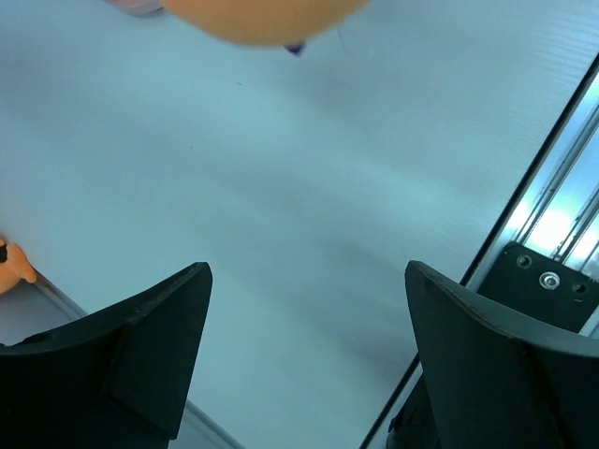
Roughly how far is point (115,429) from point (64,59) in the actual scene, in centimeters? About 53.2 centimeters.
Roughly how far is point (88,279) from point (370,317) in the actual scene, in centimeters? About 37.2 centimeters.
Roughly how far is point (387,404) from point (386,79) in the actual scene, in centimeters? About 29.0 centimeters.
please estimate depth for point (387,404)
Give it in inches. Looks like 13.1 inches.
